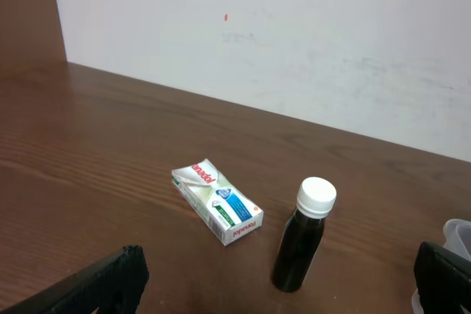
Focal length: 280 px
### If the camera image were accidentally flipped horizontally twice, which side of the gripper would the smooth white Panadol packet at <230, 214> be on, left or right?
left

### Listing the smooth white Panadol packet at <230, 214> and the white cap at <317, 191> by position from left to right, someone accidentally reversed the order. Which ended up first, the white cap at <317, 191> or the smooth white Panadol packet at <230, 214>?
the white cap

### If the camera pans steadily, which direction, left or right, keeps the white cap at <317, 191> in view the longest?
right

